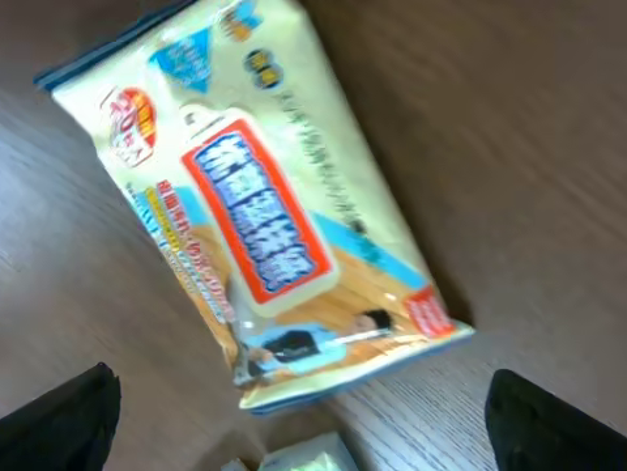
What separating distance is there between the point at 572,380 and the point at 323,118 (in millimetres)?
188

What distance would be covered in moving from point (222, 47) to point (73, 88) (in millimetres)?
83

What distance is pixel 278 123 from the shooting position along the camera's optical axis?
19.1 centimetres

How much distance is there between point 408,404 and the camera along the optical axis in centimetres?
24.4

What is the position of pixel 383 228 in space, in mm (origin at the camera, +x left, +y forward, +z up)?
(-32, 199, 3)

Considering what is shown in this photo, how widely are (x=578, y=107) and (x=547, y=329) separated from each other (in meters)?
0.11

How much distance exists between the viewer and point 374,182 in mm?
199

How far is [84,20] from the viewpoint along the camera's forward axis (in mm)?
235

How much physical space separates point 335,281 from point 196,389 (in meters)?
0.13

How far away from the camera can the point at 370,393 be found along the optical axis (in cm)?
24.7

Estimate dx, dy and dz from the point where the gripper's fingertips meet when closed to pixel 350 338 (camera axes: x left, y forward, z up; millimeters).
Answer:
(-21, 116, -16)

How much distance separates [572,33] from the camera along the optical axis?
0.20 metres

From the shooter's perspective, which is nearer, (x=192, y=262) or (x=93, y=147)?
(x=192, y=262)

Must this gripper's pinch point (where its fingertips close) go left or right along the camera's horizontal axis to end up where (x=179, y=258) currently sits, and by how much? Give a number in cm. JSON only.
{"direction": "left", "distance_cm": 6.7}

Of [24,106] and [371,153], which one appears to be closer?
[371,153]

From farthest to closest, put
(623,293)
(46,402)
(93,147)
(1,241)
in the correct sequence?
(1,241) → (93,147) → (623,293) → (46,402)

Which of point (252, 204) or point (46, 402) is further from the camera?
point (252, 204)

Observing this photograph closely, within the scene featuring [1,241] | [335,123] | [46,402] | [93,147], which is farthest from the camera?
[1,241]

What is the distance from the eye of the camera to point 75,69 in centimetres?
20.8

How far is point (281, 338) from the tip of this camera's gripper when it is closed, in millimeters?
123

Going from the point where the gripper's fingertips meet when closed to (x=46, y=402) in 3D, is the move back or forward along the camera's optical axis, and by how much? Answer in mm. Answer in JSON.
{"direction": "back", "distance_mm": 23}

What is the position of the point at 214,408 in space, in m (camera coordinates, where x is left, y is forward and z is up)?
(0.063, 0.267, -0.110)

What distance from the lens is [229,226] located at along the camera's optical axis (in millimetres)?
212

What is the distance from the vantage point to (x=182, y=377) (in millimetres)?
267

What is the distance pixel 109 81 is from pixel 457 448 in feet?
0.89

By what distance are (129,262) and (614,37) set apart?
28.0cm

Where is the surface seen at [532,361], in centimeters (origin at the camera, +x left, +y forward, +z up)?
(-11.6, 22.8, -6.7)
